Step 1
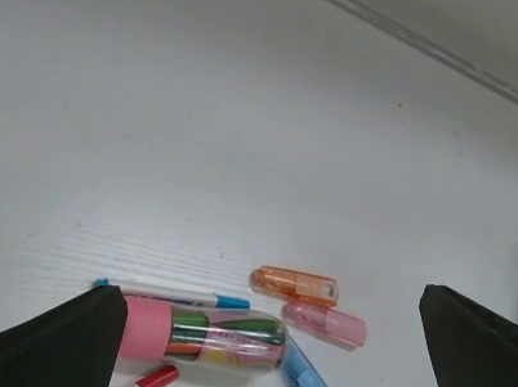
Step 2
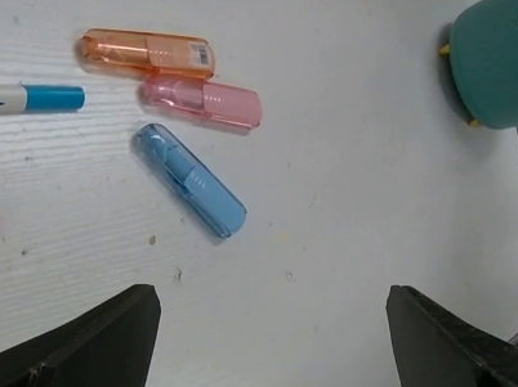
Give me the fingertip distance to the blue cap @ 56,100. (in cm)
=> about 18.5 cm
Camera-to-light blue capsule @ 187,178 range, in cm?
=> about 30.5 cm
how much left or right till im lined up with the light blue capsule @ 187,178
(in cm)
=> 5.6 cm to the left
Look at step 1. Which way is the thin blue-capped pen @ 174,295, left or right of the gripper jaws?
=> left
